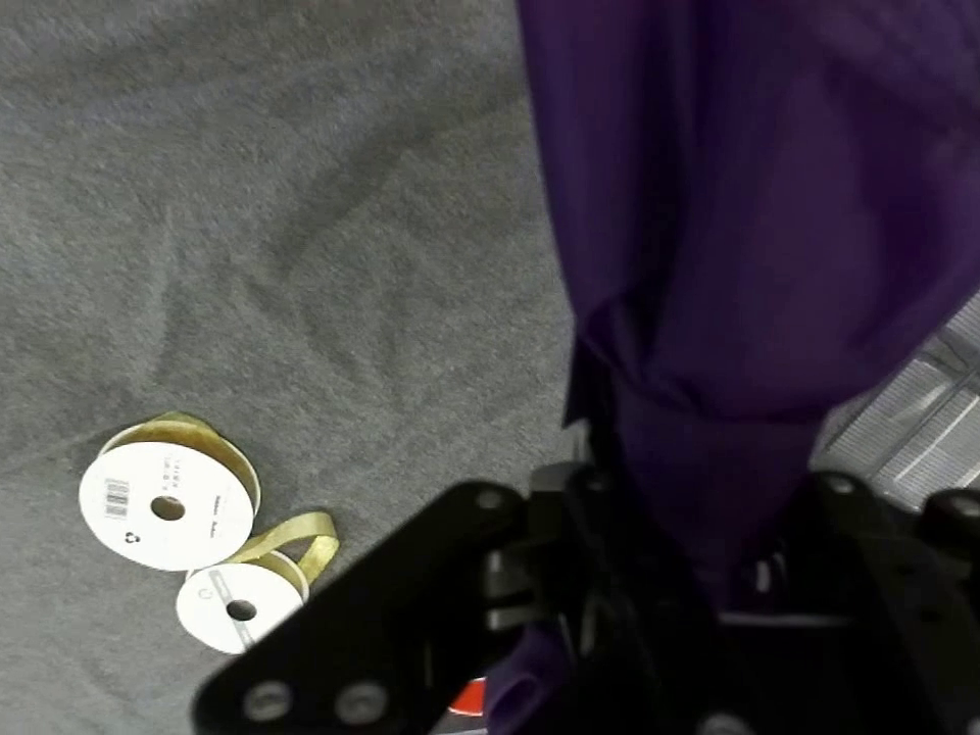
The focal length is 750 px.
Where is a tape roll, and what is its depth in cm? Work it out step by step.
Location: (170, 481)
Opposite edges: (105, 445), (238, 549)
Apparent size = sqrt((238 - 105)^2 + (549 - 445)^2) = 169 px
Real size: about 10.5 cm
Distance = focal length * real size / apparent size = 750 * 10.5 / 169 = 46.6 cm
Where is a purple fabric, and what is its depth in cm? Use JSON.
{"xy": [796, 182], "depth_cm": 11.9}
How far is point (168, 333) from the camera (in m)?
0.428
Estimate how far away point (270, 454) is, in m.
0.477
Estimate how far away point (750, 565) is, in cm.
13.7
